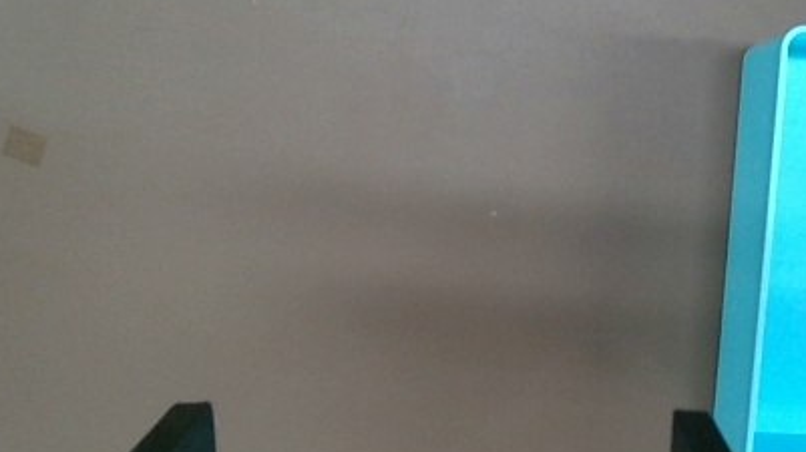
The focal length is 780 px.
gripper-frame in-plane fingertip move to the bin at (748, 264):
right 18.1cm, down 6.2cm
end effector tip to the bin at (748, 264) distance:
40.2cm
